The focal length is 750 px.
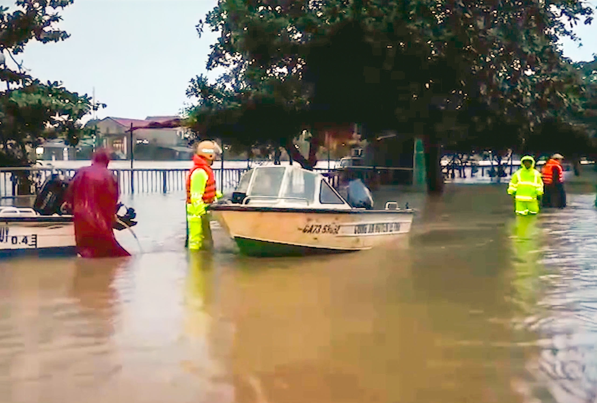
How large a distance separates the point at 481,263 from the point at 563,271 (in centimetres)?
120

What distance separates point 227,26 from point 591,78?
36.1 metres

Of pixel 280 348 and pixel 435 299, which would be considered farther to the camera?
pixel 435 299

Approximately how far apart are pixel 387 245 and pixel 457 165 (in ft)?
120

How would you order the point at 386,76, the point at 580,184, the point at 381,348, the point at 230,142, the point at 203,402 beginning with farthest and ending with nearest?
the point at 580,184, the point at 230,142, the point at 386,76, the point at 381,348, the point at 203,402

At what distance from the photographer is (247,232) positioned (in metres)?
10.8

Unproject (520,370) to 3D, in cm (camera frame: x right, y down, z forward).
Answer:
(170, 130, 574)

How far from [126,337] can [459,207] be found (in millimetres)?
16799

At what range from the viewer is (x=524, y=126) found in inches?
1041

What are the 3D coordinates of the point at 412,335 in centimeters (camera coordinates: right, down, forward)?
(104, 122, 682)

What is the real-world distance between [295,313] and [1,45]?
58.1ft

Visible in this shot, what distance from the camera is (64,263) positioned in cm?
1095

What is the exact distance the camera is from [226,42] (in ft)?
93.9

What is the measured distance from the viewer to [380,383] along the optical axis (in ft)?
17.9

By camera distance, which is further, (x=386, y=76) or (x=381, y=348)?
(x=386, y=76)

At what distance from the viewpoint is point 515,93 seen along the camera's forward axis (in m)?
24.8

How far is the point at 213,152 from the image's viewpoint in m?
11.6

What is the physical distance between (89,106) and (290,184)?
12.4 meters

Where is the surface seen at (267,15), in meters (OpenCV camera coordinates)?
(-1.07, -6.36, 25.58)

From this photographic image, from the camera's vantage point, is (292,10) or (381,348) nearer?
(381,348)

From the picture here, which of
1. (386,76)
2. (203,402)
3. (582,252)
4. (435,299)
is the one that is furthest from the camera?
(386,76)

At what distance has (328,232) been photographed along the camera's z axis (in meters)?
11.3

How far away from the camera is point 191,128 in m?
28.8
